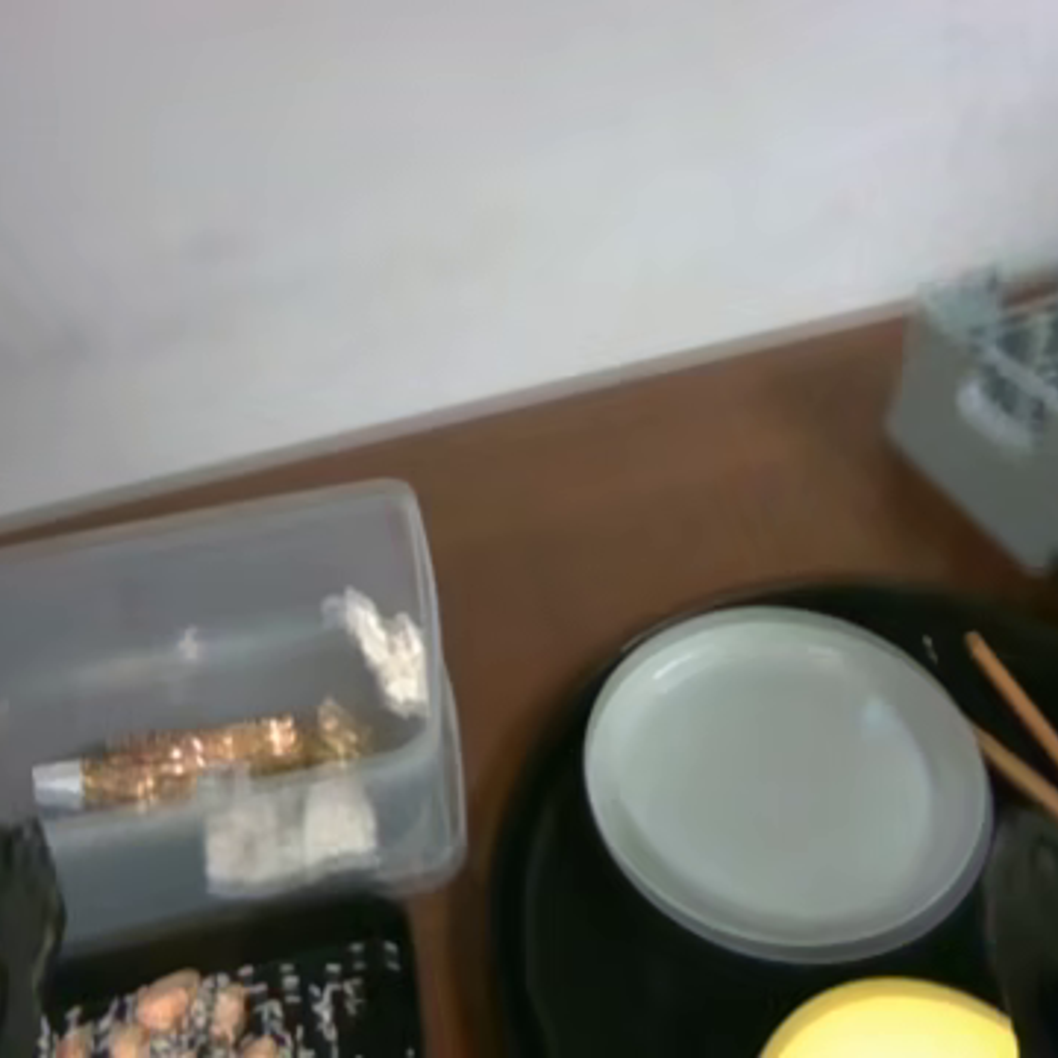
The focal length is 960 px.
From the viewpoint of someone looking back toward the camera, is the white plate at (x=783, y=765) on their right or left?
Answer:
left
Pushing it away from the image centre, which direction does the yellow bowl at (x=883, y=1015) go: left or right?
Answer:
right
Suppose the lens faces south horizontally: is the white plate at (x=783, y=765) more to the east or west of the image centre?
Answer:
west
